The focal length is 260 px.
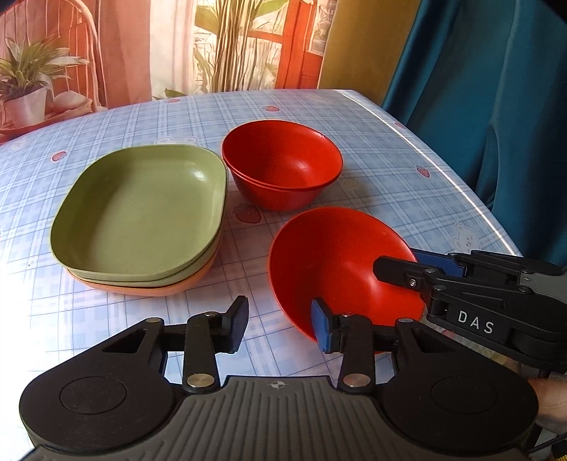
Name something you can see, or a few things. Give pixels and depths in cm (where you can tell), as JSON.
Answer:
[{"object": "teal curtain", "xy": [496, 106]}, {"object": "table", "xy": [389, 149], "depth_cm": 35.0}, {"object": "red bowl", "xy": [337, 255], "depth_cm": 19.4}, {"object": "orange plate", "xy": [159, 289], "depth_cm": 14.4}]

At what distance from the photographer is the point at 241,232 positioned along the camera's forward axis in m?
0.215

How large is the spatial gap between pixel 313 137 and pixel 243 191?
9.4cm

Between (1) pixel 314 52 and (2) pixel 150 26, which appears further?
(1) pixel 314 52

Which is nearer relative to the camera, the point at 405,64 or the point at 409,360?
the point at 409,360

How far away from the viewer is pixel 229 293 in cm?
17.8

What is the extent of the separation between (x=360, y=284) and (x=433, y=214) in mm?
141

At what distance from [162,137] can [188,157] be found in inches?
4.43

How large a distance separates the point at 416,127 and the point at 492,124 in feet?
0.734

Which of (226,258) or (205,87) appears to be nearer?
(226,258)

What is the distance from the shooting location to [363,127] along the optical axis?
0.393 meters

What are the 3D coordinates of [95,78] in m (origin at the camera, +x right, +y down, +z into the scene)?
(-0.365, -0.312, 0.363)

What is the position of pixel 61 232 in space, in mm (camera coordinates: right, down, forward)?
(-153, -2, 141)

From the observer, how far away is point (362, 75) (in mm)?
553

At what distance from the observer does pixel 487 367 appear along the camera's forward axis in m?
0.051

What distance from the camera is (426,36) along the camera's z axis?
0.435 m

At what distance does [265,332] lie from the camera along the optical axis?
163 millimetres

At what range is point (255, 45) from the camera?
1.402 ft
